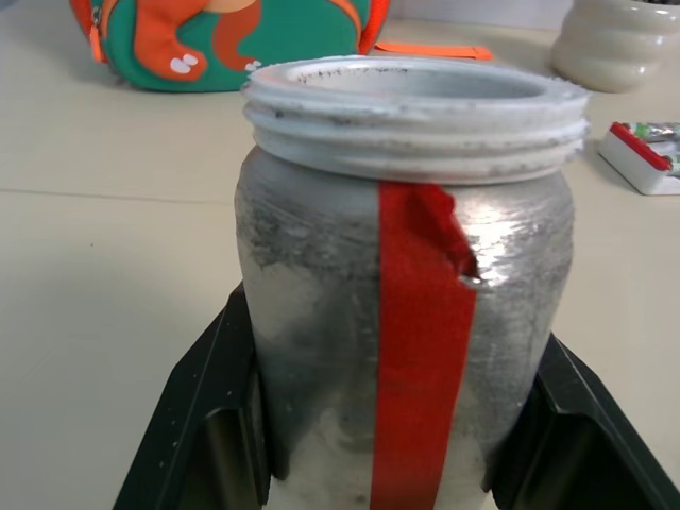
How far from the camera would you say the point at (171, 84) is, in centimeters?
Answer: around 30.3 centimeters
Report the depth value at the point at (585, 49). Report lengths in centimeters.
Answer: around 38.4 centimeters
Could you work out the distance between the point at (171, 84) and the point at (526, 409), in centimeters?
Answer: around 32.1 centimeters
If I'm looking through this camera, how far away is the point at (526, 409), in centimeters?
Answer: around 6.2 centimeters
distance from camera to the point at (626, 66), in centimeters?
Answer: around 36.8 centimeters
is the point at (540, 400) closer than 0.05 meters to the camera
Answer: no
